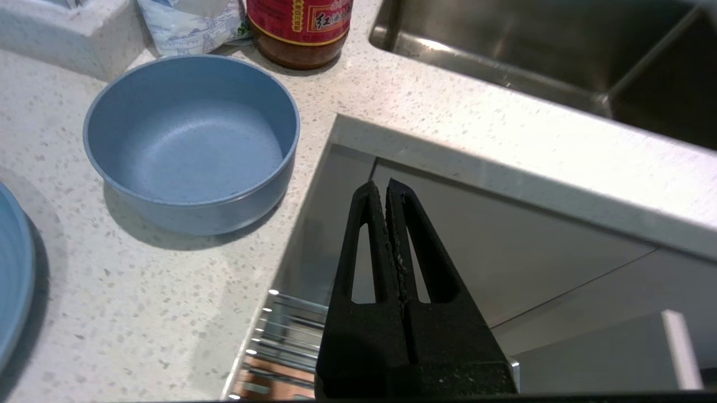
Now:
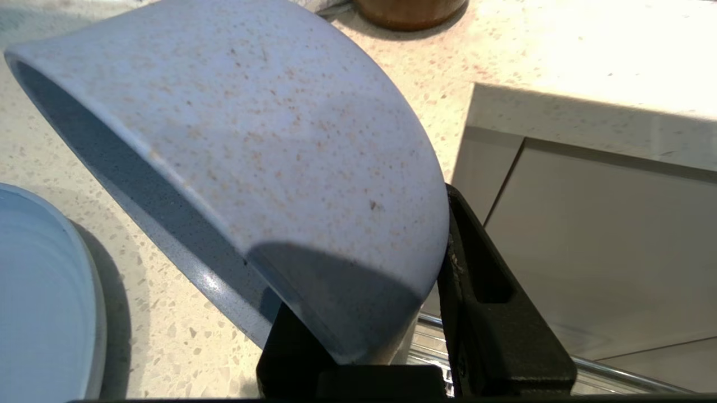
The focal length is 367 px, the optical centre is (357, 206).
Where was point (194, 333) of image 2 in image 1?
[108, 274]
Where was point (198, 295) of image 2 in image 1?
[113, 246]
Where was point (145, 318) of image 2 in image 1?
[63, 262]
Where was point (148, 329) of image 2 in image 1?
[66, 270]
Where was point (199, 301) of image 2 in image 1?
[113, 251]
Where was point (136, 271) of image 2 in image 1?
[54, 226]
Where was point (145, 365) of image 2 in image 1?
[63, 296]
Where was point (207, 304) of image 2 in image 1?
[119, 253]
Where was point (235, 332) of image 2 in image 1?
[142, 272]
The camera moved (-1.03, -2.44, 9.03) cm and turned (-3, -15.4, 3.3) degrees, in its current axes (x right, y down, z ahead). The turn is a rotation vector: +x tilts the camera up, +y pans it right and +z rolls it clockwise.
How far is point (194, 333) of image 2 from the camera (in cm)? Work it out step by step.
In image 1: (108, 274)
Lens distortion: small
Without the rotation = (108, 274) rotated by (3, 15.4, -3.3) degrees = (237, 257)
Shift in y = 257 - 333 = -76 px
Pixels from centre = 257 - 206 = 51 px
Depth = (focal length * move down - pixels from centre * move ahead) / shift = (367 * (-2.44) - 51 * 9.03) / (-76) = (-895.48 - 460.53) / (-76) = -1356.01 / (-76) = 17.8 cm
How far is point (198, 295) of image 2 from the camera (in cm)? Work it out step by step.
In image 1: (113, 246)
Lens distortion: small
Without the rotation = (113, 246) rotated by (3, 15.4, -3.3) degrees = (239, 232)
Shift in y = 232 - 295 = -63 px
Pixels from centre = 232 - 206 = 26 px
Depth = (focal length * move down - pixels from centre * move ahead) / shift = (367 * (-2.44) - 26 * 9.03) / (-63) = (-895.48 - 234.78) / (-63) = -1130.26 / (-63) = 17.9 cm
